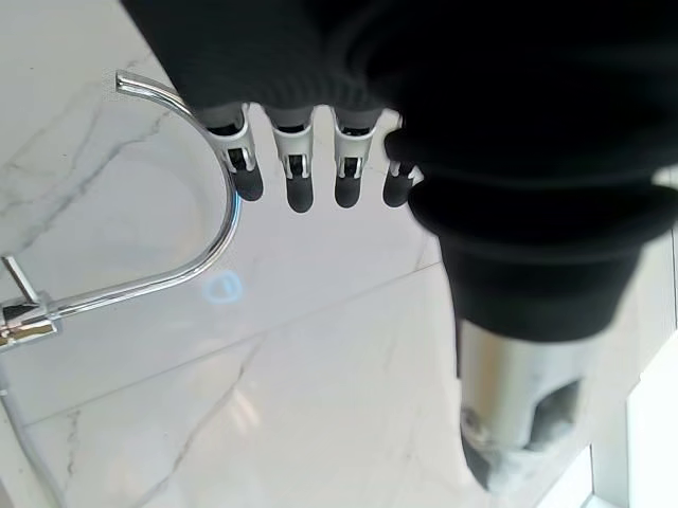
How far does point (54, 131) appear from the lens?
0.396 m

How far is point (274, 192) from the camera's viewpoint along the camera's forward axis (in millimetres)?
541

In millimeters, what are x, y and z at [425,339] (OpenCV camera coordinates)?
(181, 147, 734)

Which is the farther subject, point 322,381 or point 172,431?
point 322,381

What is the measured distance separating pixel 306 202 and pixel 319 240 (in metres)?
0.417

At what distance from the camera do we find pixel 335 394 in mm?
618

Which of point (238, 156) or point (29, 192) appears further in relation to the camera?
point (29, 192)

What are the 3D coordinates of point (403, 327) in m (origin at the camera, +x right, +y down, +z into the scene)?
(0.125, 0.115, 0.698)

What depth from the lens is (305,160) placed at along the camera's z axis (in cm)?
14.4

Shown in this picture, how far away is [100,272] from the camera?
1.398 ft

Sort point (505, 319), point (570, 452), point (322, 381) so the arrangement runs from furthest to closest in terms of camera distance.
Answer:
point (570, 452), point (322, 381), point (505, 319)

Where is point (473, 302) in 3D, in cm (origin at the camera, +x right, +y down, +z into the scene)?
(2.5, 0.6, 6.3)

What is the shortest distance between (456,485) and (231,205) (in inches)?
32.96

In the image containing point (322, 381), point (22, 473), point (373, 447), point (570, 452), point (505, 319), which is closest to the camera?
point (505, 319)

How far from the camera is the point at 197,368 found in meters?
0.492

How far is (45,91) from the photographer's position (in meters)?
0.390

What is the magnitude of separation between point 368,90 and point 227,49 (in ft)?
0.095

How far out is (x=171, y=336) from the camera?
1.550 ft

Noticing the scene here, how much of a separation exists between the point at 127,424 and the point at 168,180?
1.125 ft

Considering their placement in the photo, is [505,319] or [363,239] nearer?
[505,319]

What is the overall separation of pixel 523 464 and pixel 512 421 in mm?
16

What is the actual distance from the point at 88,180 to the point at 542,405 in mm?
526

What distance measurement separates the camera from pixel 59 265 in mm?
404
